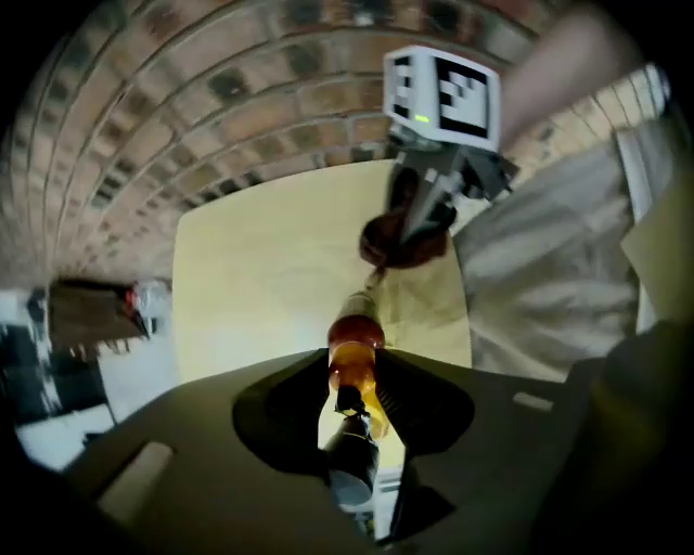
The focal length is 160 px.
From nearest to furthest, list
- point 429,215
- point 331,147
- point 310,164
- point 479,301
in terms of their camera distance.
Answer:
1. point 429,215
2. point 479,301
3. point 331,147
4. point 310,164

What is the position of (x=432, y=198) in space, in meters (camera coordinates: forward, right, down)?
(0.129, 0.074, -0.066)

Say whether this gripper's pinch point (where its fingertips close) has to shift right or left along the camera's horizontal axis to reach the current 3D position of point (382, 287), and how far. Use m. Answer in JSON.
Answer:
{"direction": "right", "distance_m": 0.043}

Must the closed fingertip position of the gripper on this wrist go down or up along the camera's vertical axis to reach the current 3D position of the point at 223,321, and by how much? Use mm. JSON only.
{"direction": "down", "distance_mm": 35}

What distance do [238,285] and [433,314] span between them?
0.335 meters

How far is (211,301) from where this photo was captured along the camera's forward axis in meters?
0.256

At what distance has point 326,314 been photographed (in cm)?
24.5

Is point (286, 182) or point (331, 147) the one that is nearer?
point (331, 147)

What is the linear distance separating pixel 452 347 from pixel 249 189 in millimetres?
490

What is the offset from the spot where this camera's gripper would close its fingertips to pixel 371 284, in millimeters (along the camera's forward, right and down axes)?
(140, 26, -36)

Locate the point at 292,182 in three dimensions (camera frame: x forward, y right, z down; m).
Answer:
(0.291, -0.113, -0.180)

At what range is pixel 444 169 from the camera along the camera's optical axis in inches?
4.34

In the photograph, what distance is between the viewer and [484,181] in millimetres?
104

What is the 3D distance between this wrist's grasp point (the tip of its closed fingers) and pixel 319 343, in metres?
0.148

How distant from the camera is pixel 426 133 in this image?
8.2 centimetres

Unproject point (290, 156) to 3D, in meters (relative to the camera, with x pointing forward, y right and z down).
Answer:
(0.251, -0.107, -0.212)

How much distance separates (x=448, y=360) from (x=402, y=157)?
29.7 cm

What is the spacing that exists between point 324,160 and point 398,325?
32.4cm

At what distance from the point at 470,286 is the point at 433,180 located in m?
0.202

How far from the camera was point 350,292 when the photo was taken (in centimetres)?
24.9

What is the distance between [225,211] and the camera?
0.290 m

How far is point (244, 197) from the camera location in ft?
0.960

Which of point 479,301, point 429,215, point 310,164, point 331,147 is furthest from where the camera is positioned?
point 310,164

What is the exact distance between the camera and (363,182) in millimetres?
282

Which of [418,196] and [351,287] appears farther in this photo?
[351,287]

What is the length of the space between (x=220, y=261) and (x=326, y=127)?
30.6 cm
